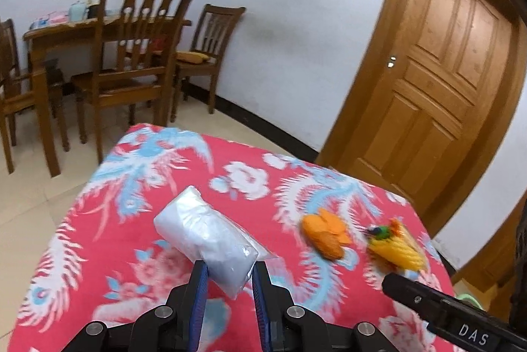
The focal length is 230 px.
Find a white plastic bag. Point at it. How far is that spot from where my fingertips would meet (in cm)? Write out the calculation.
Where the fingertips would meet: pixel (231, 268), depth ≈ 13.1 cm
White plastic bag: pixel (206, 236), depth ≈ 12.4 cm
Forward = object depth - fingertip depth = 12.4 - 13.1 = -0.7 cm
Right of the fingertips ≈ -1.4 cm
Down from the fingertips ≈ -1.9 cm
Distance = √(forward² + right² + down²) = √((-0.7)² + (-1.4)² + (-1.9)²) = 2.5 cm
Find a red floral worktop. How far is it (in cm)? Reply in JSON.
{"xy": [133, 251], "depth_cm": 18.4}
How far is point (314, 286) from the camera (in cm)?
20.5
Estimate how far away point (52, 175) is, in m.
0.910
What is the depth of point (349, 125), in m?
1.265
